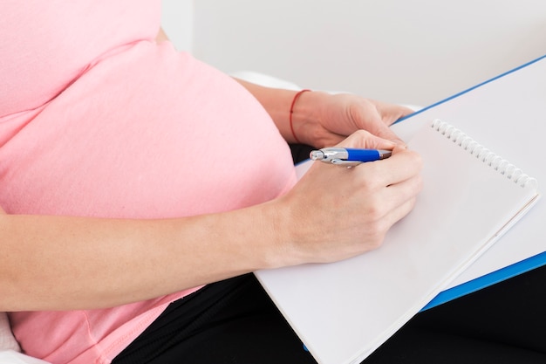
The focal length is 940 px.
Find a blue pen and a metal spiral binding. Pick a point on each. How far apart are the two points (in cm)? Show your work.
Blue pen: at (348, 155), depth: about 82.7 cm
Metal spiral binding: at (482, 153), depth: about 87.5 cm
Gap across the image: about 12.9 cm
Depth gap = 87.5 - 82.7 = 4.8 cm
Distance = sqrt(gap across the image^2 + depth gap^2) = sqrt(12.9^2 + 4.8^2) = 13.8 cm
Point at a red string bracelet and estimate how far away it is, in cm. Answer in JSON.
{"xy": [292, 112], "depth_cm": 111.4}
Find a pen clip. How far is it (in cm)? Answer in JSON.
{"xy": [344, 162], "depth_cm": 83.0}
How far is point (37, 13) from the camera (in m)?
0.874
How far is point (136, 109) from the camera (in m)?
0.908
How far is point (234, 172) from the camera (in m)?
0.922
